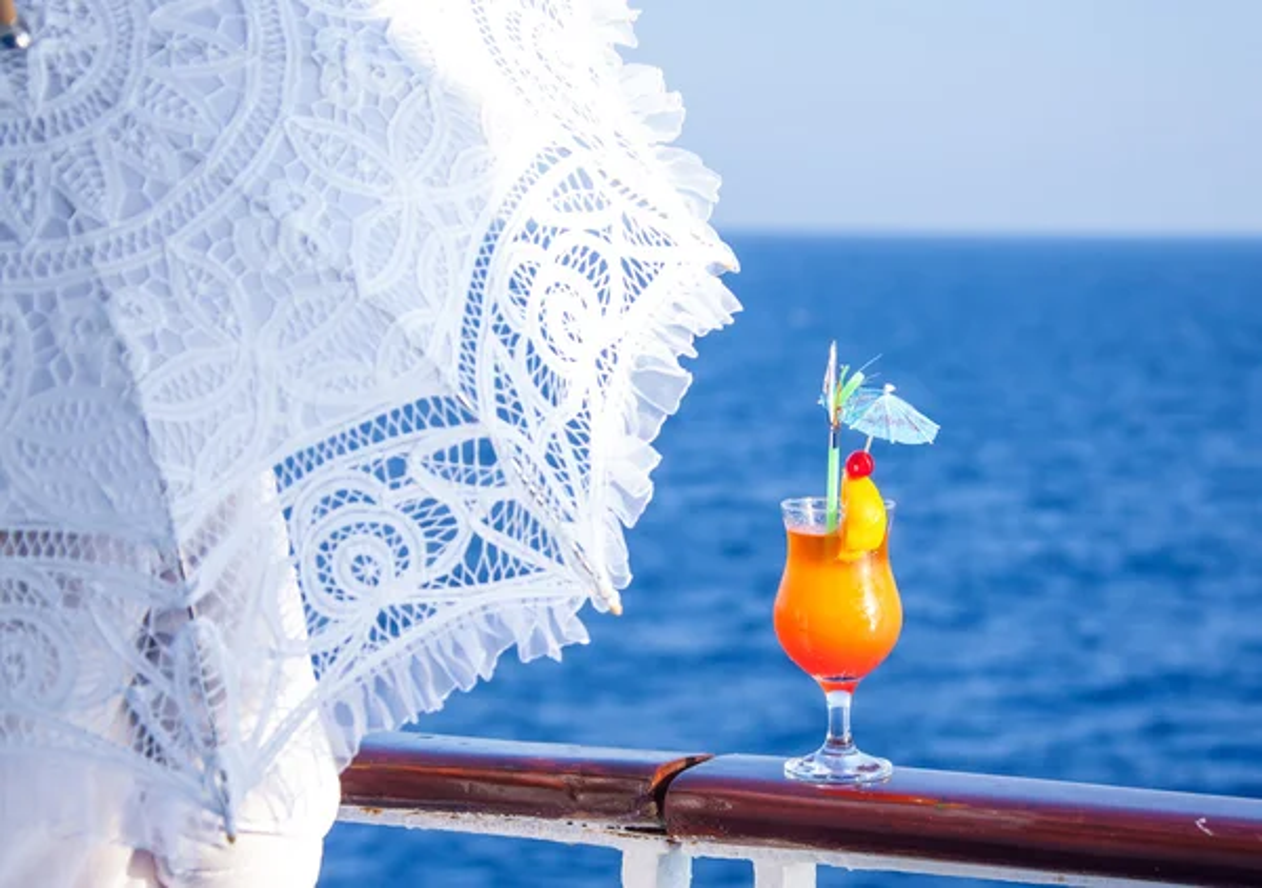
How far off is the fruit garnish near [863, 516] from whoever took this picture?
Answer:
6.8 feet
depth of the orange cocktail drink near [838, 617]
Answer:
6.8 feet
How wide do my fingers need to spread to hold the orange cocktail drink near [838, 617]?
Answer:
0.3 feet
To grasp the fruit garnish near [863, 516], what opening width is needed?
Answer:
0.1 feet
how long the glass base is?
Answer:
0.2 feet
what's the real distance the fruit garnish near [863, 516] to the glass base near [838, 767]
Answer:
0.6 feet
